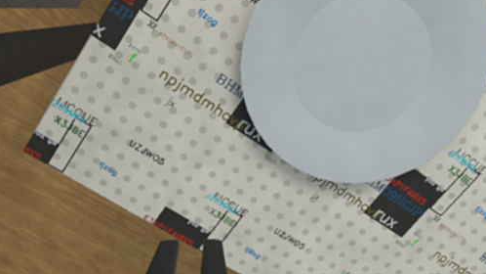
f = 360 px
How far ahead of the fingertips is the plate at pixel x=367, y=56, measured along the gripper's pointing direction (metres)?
0.26

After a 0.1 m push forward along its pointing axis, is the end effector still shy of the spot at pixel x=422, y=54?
yep

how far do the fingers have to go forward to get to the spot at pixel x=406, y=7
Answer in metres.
0.26

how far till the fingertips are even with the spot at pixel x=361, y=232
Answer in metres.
0.27

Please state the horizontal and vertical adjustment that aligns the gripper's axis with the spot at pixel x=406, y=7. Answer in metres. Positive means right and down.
[+0.19, -0.07]

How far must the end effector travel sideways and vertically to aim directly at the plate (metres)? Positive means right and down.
[+0.16, -0.02]

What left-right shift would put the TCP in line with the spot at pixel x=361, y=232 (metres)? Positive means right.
+0.17

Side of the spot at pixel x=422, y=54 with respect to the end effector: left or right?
right

